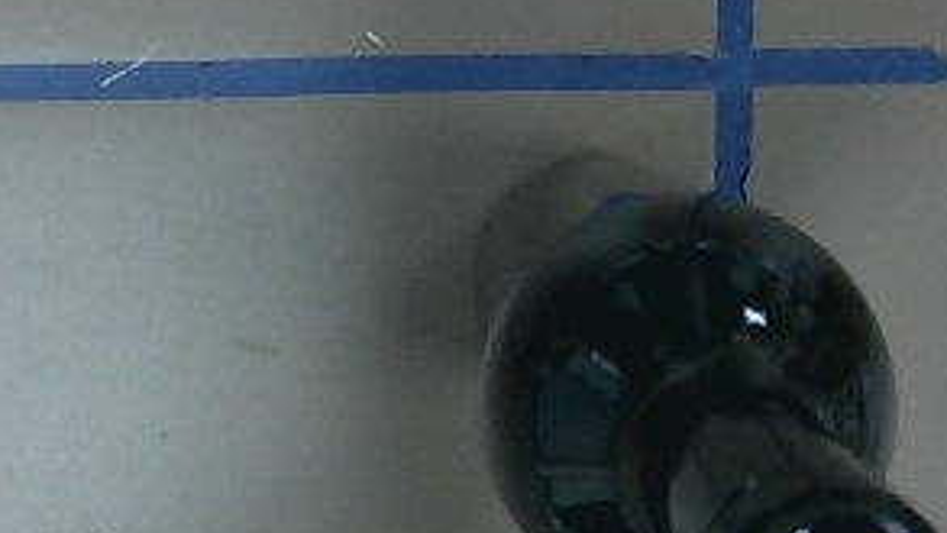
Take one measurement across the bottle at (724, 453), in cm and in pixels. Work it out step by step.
Physical size ≈ 6.8 cm
Endpoints: (518, 520), (893, 399)
Apparent size = √((893 - 518)² + (520 - 399)²) = 394 px
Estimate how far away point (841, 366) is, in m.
0.24
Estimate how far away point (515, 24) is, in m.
0.40
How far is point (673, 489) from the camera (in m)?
0.20
